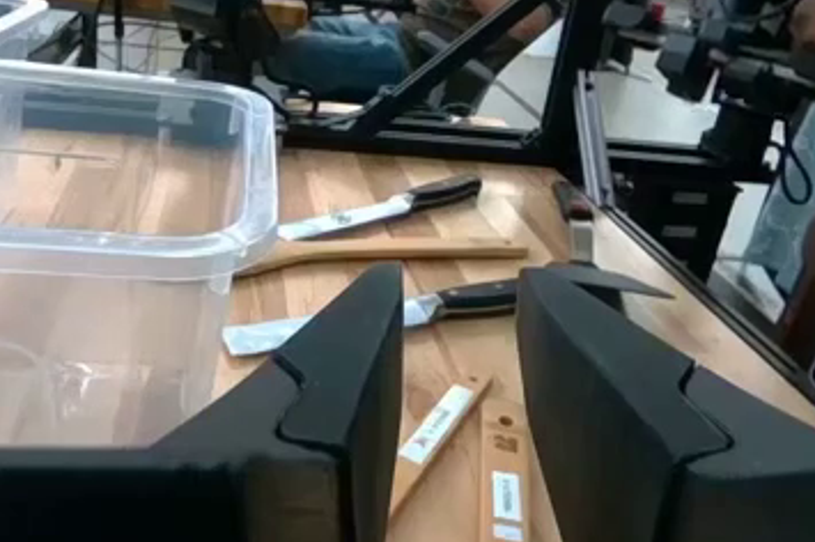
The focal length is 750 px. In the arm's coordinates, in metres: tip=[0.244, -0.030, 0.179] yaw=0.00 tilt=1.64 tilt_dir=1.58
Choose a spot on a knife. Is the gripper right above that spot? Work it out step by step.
Knife: at (474, 302)
Spot straight below the gripper: below the picture
Gap right in the picture: about 0.063 m
Gap up in the picture: about 0.371 m
Picture right, in the arm's axes = (cos(yaw), sin(yaw)) = (cos(0.00), sin(0.00)) = (1.000, 0.000)
Picture up, in the arm's axes = (-sin(yaw), cos(yaw)) = (0.000, 1.000)
Move = gap right * picture right + gap up * picture up = 0.063 * (1.000, 0.000) + 0.371 * (0.000, 1.000) = (0.063, 0.371) m
Goal = tip + move = (0.244, -0.030) + (0.063, 0.371) = (0.307, 0.341) m
Distance to move = sqrt(0.063^2 + 0.371^2) = 0.376 m
Lined up (within 0.02 m)? 0.376 >= 0.02, so no
